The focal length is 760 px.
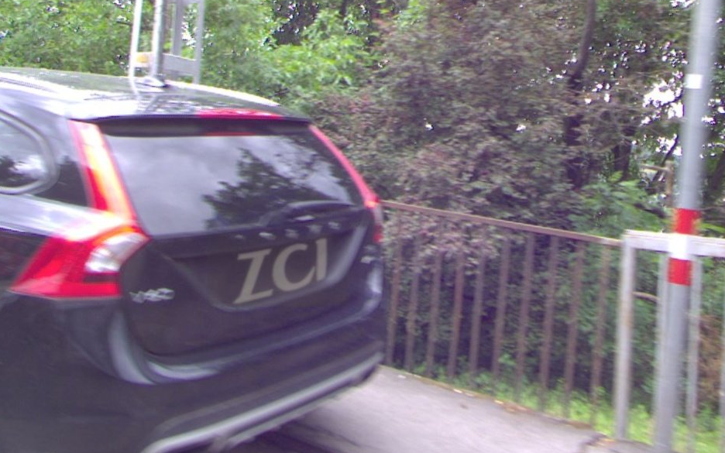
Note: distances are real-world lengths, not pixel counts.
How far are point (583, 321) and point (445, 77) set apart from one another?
2597 millimetres

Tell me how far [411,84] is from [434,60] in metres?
0.47

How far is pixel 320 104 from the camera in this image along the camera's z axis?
28.8ft

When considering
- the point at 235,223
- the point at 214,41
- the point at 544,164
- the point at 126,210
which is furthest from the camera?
the point at 214,41

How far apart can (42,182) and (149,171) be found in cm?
32

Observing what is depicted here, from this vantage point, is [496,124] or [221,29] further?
[221,29]

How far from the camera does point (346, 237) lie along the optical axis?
3104 mm

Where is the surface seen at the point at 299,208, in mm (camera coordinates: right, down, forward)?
(-227, -67, 2840)

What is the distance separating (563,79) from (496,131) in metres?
2.23

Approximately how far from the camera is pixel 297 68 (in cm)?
970

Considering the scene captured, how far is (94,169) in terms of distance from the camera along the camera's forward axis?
2.46 m

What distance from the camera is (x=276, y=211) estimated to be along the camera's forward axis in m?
2.65

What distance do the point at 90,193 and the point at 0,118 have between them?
0.57 m

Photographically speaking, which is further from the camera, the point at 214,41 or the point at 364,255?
the point at 214,41

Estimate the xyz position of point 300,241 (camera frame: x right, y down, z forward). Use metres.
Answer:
(-0.22, 0.05, 2.86)

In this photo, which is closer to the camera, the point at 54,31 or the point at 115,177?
the point at 115,177

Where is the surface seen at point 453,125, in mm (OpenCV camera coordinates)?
(885, -939, 7292)

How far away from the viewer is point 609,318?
687cm

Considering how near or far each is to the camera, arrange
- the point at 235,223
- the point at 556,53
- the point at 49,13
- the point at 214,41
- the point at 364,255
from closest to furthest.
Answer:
the point at 235,223 < the point at 364,255 < the point at 214,41 < the point at 556,53 < the point at 49,13

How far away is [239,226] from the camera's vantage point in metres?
2.53

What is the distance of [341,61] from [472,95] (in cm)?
264

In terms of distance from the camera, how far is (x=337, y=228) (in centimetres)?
298

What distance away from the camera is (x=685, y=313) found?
294 inches
